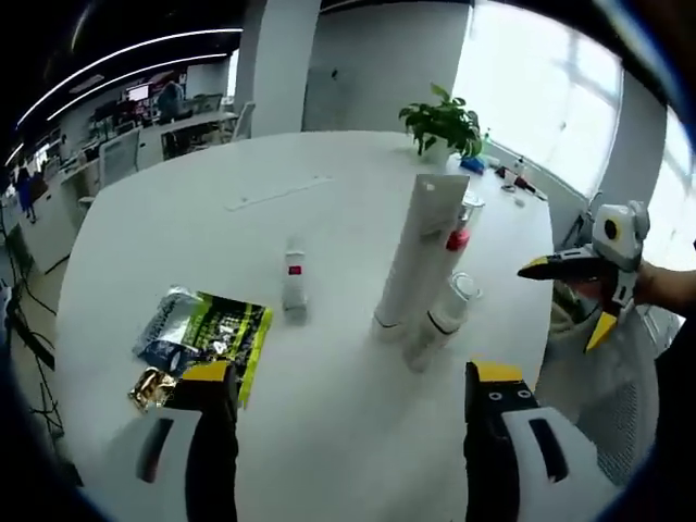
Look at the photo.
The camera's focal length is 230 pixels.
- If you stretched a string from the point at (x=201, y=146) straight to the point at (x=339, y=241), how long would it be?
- 132.3 in.
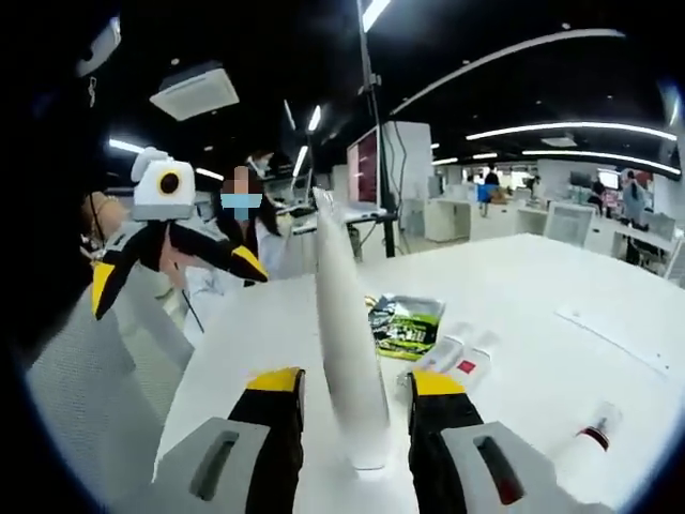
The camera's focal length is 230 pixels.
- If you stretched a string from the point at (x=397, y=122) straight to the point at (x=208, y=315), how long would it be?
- 197.6 in.
